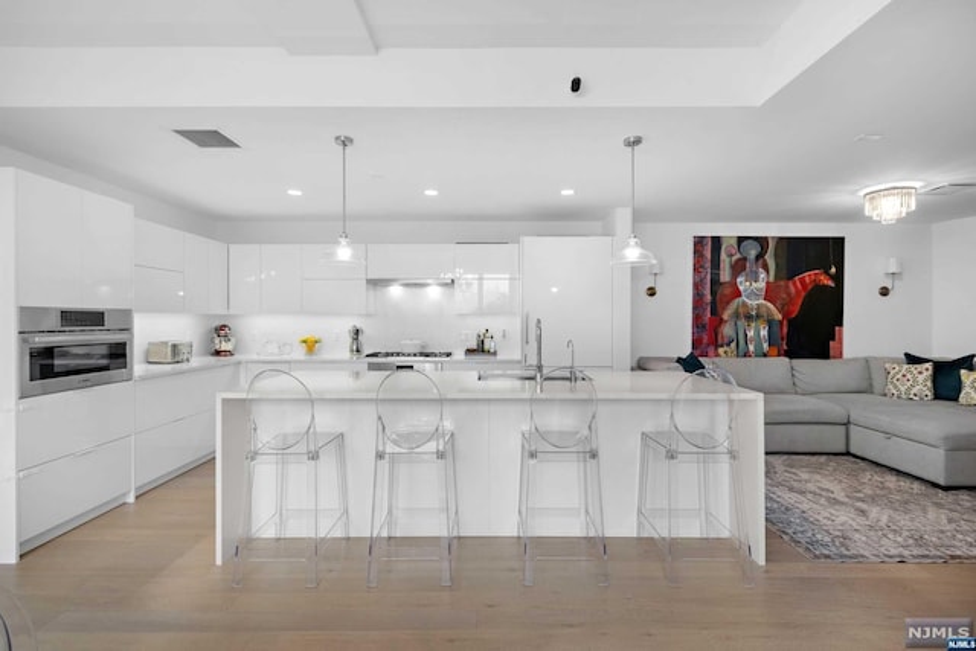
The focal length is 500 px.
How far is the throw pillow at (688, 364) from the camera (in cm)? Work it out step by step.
Edges: (675, 360), (705, 367)
Real span ≈ 27.9 cm
Apparent span = sqrt((705 - 675)^2 + (367 - 360)^2) = 31 px
Distance = focal length * real span / apparent span = 500 * 27.9 / 31 = 450.0 cm
